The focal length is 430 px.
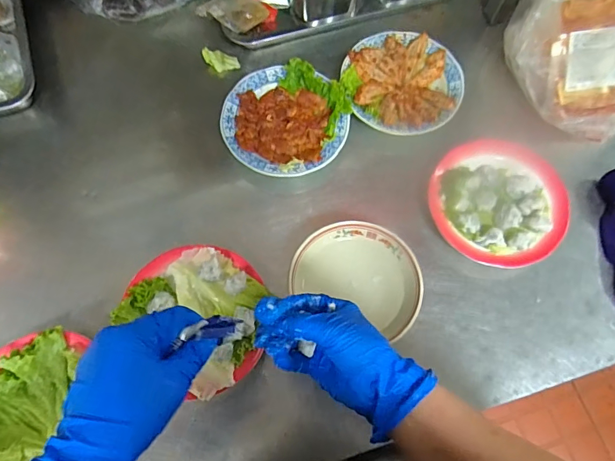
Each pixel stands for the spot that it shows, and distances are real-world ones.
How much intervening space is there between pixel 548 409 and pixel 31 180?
1.280 metres

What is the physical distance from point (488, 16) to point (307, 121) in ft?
1.096

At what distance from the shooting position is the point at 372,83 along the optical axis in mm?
592

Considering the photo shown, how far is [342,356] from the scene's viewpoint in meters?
0.332

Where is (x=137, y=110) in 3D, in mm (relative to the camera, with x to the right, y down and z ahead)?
(-249, -175, 629)

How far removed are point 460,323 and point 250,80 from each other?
41.8 cm

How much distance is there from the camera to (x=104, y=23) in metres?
0.643

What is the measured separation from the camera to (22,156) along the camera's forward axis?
0.580 metres

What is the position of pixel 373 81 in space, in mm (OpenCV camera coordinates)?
(92, -205, 593)

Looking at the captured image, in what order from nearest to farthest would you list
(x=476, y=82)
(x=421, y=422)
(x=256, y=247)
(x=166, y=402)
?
(x=166, y=402) → (x=421, y=422) → (x=256, y=247) → (x=476, y=82)

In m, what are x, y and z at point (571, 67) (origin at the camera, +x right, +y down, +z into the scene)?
(0.322, -0.199, 0.523)

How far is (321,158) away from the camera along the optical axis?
55.2 centimetres

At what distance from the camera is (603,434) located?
111.8cm

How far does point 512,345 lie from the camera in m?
0.499

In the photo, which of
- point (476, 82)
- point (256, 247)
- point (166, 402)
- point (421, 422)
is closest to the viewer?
point (166, 402)

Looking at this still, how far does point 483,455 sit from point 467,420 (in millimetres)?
23

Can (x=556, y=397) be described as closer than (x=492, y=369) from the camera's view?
No

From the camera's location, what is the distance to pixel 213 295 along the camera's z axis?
0.495 meters

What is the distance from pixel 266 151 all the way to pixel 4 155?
35.6 centimetres

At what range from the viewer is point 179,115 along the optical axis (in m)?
0.647

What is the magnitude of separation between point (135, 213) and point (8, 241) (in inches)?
6.05

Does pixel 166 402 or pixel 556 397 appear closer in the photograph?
pixel 166 402

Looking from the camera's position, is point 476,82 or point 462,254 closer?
point 462,254
